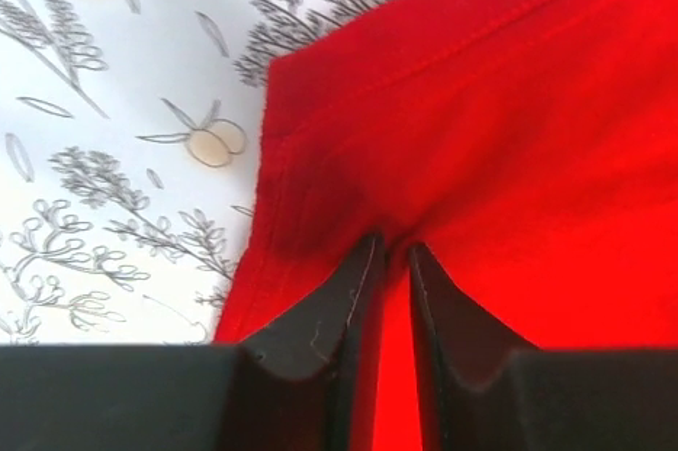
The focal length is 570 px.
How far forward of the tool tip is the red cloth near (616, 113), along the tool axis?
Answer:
0.6 cm
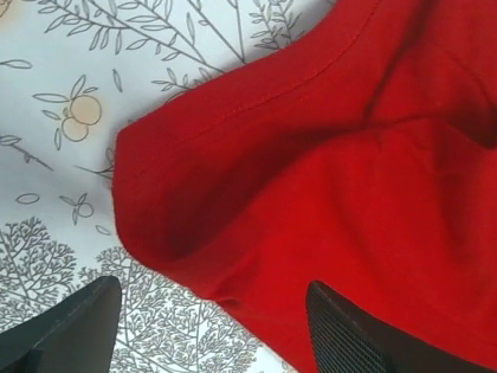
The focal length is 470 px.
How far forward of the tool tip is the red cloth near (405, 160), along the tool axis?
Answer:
6.2 cm
